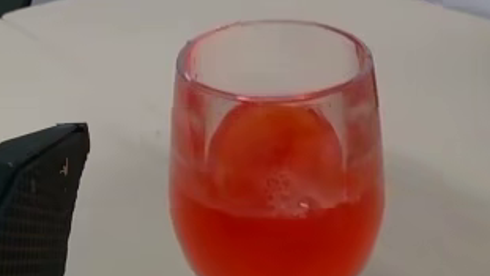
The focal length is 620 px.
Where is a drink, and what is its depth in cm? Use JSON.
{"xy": [278, 223], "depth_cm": 16.5}
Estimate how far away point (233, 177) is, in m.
0.164
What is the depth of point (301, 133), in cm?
15.9
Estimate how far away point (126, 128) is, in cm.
47.9
